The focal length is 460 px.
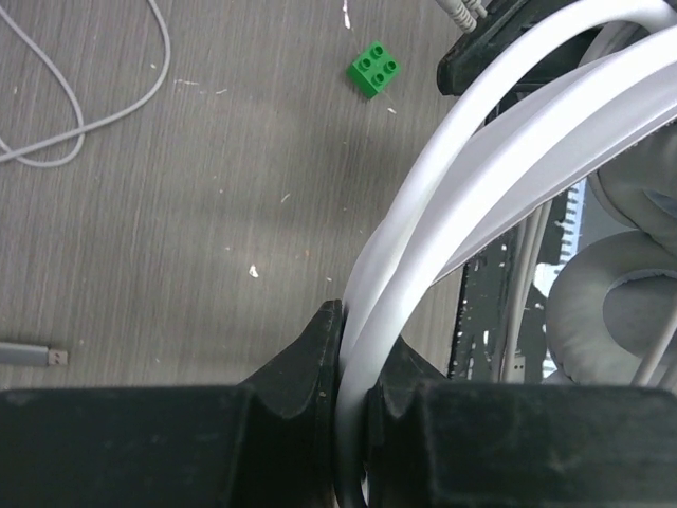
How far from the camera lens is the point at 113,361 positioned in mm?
340

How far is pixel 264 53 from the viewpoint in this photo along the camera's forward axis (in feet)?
1.218

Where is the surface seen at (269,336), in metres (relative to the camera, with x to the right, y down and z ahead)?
(-0.056, 0.067, 0.375)

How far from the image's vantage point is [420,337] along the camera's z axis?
1.369 ft

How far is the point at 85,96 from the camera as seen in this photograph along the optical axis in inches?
13.08

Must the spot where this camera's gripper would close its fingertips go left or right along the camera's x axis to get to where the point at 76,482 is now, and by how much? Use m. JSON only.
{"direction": "left", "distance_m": 0.021}

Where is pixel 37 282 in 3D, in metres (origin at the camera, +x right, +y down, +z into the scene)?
(-0.209, 0.020, 0.325)

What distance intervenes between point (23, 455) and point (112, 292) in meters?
0.340

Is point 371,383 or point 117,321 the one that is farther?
point 117,321

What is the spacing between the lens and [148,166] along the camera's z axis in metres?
0.346

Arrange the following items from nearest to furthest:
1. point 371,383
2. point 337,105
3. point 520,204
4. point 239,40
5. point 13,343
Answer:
point 371,383 → point 520,204 → point 13,343 → point 239,40 → point 337,105

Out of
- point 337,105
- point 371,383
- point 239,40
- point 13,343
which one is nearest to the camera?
point 371,383

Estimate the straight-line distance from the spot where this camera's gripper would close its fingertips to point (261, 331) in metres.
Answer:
0.238

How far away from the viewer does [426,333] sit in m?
0.419

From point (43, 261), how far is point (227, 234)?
127 mm

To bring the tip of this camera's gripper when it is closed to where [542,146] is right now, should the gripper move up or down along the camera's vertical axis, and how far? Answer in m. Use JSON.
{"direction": "up", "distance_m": 0.037}

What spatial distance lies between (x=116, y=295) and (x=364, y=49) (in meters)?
0.284

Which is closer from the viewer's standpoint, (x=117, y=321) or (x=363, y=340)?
(x=363, y=340)

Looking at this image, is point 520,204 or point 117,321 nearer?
point 520,204

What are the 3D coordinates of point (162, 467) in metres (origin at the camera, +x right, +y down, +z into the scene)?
(-0.012, 0.014, 0.031)

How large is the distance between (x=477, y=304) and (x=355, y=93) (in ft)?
0.736

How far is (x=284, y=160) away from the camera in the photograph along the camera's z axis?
377mm

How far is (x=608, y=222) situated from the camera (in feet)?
1.579

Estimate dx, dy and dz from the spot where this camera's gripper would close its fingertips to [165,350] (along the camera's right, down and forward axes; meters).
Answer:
(-0.135, 0.055, 0.202)

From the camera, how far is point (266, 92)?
0.372 meters

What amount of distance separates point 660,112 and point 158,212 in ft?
1.061

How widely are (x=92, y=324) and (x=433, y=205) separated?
32.6 centimetres
